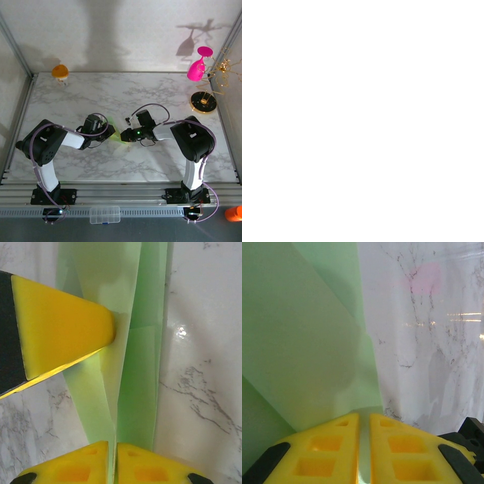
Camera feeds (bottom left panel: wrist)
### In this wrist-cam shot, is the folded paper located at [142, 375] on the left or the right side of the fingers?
Easy: right.

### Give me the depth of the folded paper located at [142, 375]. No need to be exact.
About 9 centimeters.

